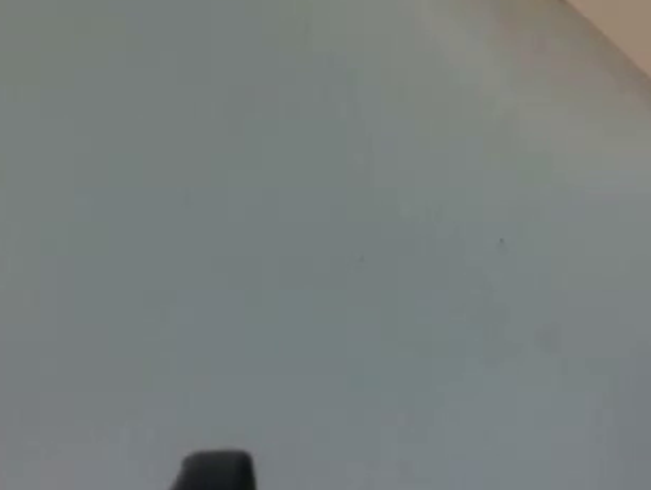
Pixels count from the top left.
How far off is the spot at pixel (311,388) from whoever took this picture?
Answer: Looking through the camera, the spot at pixel (311,388) is about 0.459 m away.
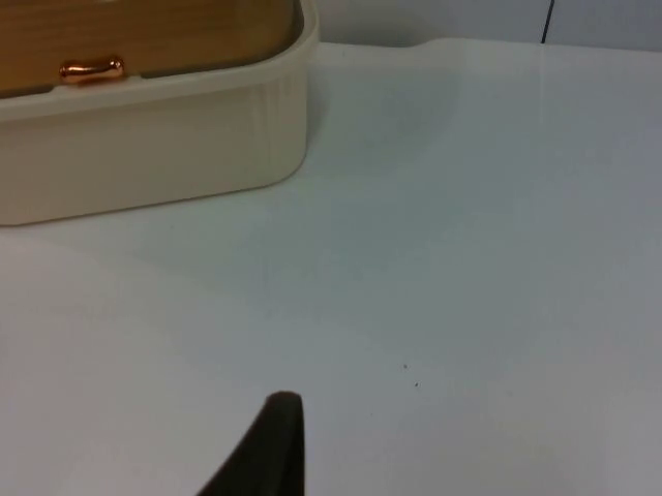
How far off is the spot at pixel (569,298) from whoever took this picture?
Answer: Looking through the camera, the spot at pixel (569,298) is about 0.486 m away.
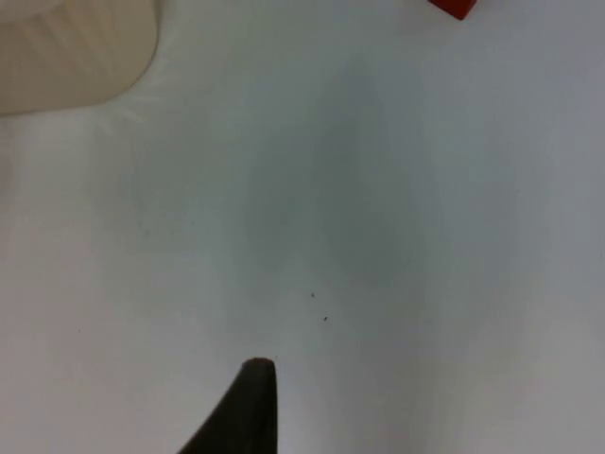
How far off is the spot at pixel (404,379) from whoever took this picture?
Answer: Looking through the camera, the spot at pixel (404,379) is about 0.350 m away.
